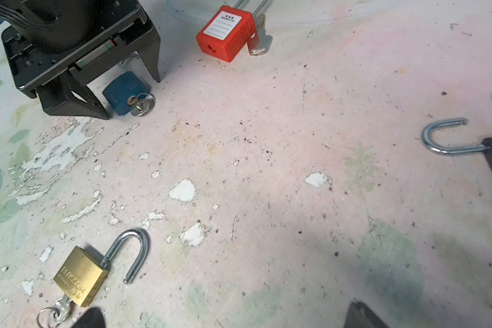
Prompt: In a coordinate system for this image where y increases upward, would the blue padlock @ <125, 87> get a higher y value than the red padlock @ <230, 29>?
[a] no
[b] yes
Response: [a] no

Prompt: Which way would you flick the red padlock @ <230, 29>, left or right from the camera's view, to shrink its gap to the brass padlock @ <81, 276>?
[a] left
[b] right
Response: [a] left

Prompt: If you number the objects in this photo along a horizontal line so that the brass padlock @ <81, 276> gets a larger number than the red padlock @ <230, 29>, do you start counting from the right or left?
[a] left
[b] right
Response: [b] right

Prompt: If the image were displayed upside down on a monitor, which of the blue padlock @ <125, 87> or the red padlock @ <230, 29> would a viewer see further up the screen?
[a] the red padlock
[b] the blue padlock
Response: [b] the blue padlock

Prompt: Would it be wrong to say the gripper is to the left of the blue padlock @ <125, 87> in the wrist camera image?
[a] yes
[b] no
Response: [a] yes

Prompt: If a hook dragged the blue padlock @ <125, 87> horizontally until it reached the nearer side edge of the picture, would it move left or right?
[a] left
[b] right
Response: [a] left

